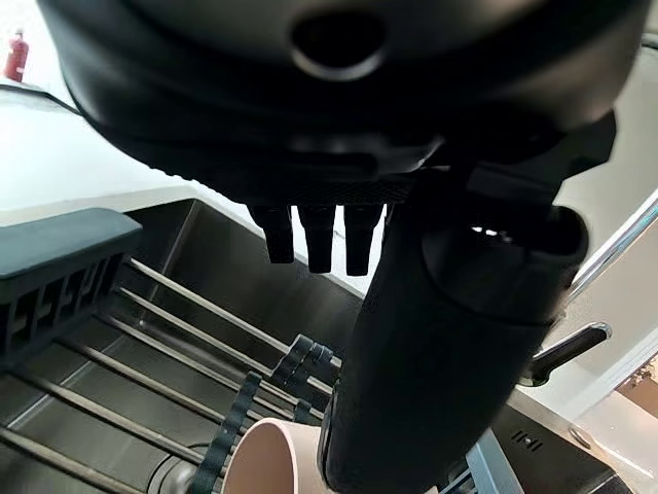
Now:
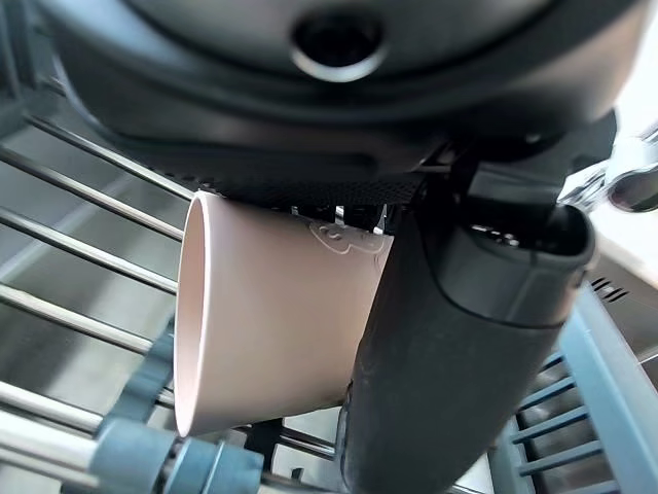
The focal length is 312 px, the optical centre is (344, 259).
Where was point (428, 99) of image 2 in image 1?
on the gripper
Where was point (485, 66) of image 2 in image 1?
on the gripper
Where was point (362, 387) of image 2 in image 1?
on the gripper
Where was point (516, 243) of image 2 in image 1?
on the gripper
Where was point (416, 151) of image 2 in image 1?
on the gripper
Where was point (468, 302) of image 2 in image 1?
on the gripper
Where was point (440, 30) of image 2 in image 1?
on the gripper
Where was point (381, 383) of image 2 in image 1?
on the gripper
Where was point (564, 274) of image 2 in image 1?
on the gripper
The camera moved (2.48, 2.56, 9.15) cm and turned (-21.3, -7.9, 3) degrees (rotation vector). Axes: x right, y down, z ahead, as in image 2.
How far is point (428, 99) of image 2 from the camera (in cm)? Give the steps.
In image 1: it moves with the camera, so can't triangulate
Estimated depth ≈ 5.1 cm
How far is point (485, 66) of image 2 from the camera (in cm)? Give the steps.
In image 1: it moves with the camera, so can't triangulate
Estimated depth ≈ 4.7 cm
